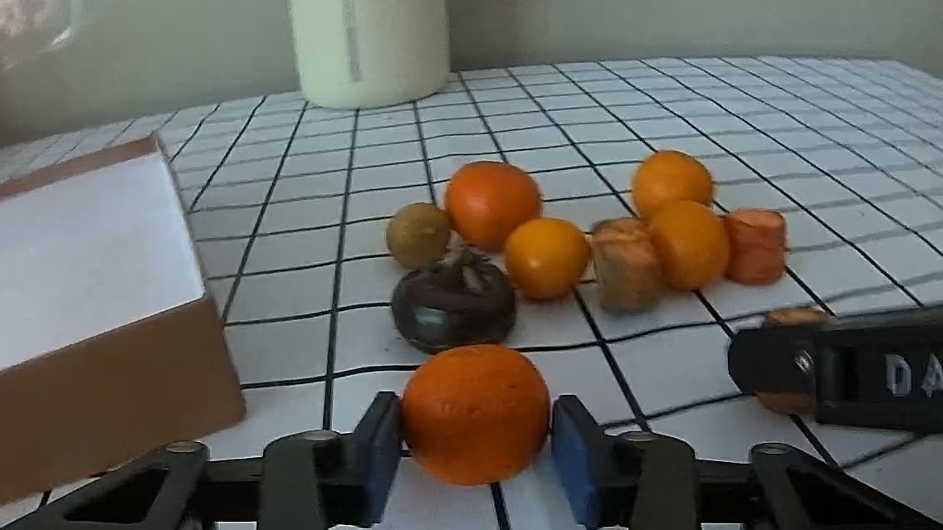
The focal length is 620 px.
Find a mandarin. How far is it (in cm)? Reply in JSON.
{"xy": [477, 414], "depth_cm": 13.8}
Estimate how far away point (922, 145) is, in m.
0.380
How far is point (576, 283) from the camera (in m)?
0.230
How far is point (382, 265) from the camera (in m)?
0.268
